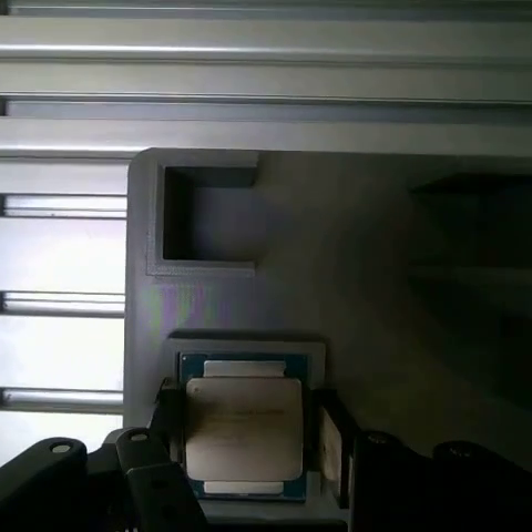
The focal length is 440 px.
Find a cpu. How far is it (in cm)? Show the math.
Location: (244, 427)
Edge pixels: (246, 346), (246, 500)
Apparent size = 500 - 346 = 154 px
Real size: about 5.6 cm
Distance from the camera = focal length * real size / apparent size = 440 * 5.6 / 154 = 16.0 cm
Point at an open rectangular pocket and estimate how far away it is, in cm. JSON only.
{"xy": [207, 216], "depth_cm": 16.8}
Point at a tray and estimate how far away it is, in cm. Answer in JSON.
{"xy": [357, 299], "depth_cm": 16.7}
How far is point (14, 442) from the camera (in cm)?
18.0
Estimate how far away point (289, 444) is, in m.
0.155
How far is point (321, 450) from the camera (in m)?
0.144
